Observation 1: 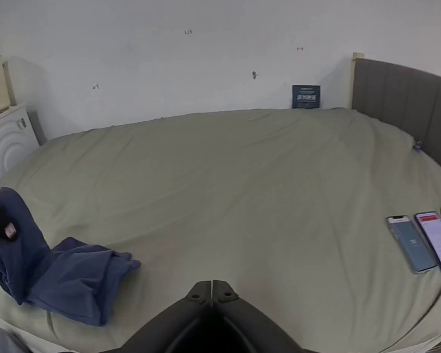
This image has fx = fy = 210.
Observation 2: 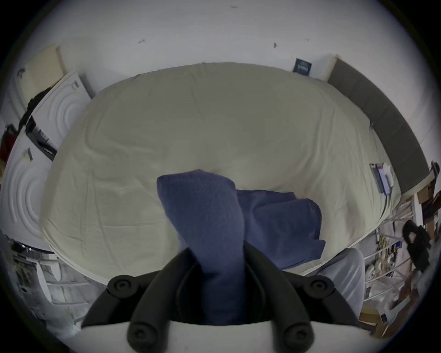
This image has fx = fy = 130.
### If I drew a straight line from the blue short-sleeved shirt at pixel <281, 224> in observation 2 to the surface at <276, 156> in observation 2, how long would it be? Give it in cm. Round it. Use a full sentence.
The distance separating the blue short-sleeved shirt at pixel <281, 224> in observation 2 and the surface at <276, 156> in observation 2 is roughly 18 centimeters.

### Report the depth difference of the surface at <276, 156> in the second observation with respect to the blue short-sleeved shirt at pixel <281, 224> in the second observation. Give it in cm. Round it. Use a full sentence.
How much farther the surface at <276, 156> in the second observation is than the blue short-sleeved shirt at pixel <281, 224> in the second observation from the camera: 12 centimeters.

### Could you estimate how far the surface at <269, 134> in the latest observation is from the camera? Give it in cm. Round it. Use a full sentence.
The depth of the surface at <269, 134> in the latest observation is 34 centimeters.

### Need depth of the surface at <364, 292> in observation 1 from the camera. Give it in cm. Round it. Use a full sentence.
The surface at <364, 292> in observation 1 appears at a camera distance of 24 centimeters.

